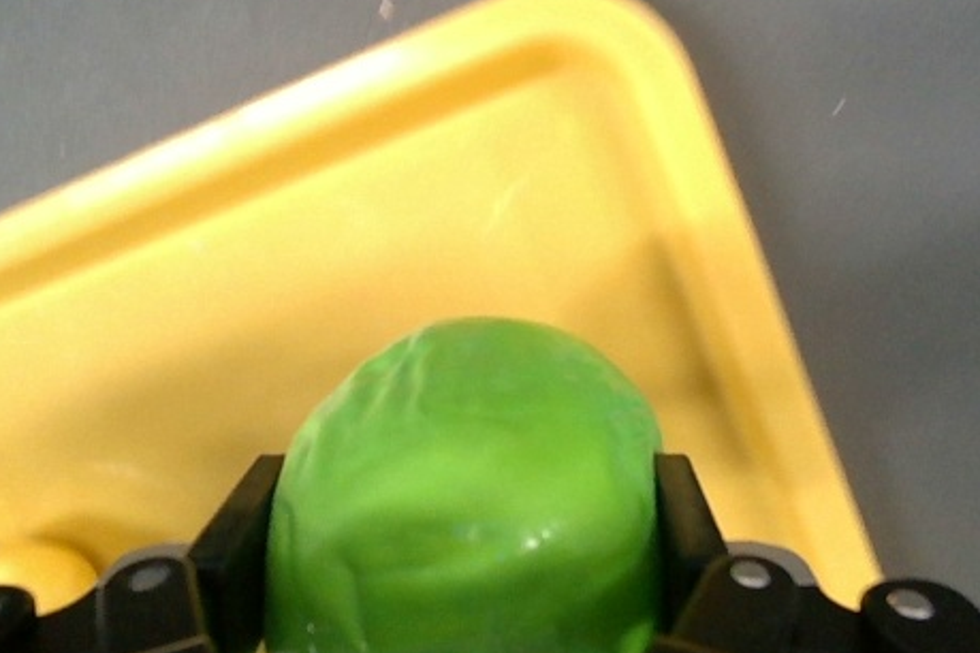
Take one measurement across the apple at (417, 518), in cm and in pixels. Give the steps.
Physical size ≈ 6.4 cm
Opposite edges: (270, 518), (658, 518)
Apparent size = 658 - 270 = 388 px
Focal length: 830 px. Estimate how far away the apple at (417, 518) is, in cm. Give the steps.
Depth = focal length · physical size / apparent size = 830 · 6.4 / 388 = 13.7 cm
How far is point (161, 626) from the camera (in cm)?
10.3
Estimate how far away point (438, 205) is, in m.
0.250
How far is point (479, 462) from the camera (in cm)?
13.1
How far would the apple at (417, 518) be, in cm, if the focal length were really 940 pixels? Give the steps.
Depth = focal length · physical size / apparent size = 940 · 6.4 / 388 = 15.5 cm
